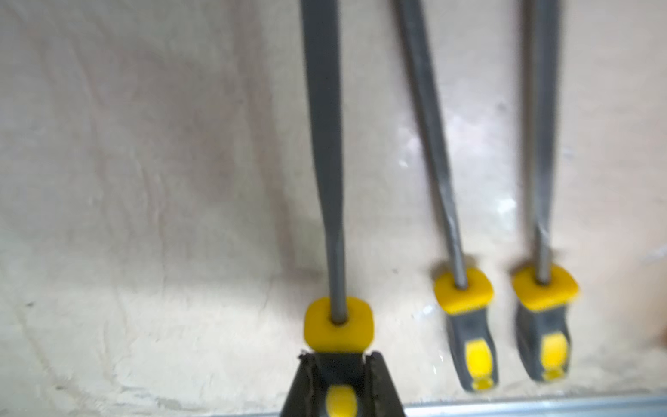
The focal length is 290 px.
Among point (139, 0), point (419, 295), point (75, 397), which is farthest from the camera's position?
point (75, 397)

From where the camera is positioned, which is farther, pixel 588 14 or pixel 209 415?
pixel 209 415

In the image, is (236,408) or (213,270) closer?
(213,270)

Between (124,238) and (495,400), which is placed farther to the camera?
(495,400)

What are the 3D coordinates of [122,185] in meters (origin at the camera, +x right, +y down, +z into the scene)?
(-0.050, -0.005, 0.071)

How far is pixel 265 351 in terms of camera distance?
11.6 centimetres

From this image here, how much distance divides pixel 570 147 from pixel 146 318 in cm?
13.5

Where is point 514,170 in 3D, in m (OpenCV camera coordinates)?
(0.046, -0.009, 0.070)

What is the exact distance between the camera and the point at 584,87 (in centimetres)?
5.9

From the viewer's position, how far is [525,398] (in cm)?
15.5

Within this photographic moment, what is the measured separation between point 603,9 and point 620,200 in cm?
5.1

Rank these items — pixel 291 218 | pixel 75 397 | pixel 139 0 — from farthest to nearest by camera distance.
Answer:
pixel 75 397 → pixel 291 218 → pixel 139 0

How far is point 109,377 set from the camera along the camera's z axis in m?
0.125

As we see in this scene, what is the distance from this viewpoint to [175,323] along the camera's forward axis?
0.340 feet

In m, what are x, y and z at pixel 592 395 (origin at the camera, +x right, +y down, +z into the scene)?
(0.145, 0.098, 0.156)

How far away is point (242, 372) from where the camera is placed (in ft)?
0.410

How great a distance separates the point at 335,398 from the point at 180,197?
0.061 meters

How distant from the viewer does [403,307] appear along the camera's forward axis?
0.102 meters

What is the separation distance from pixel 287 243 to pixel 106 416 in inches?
5.75

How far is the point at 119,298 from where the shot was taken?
0.095m

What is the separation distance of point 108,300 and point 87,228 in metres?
0.029

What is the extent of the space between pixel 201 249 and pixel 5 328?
0.267ft

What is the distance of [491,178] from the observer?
71 mm
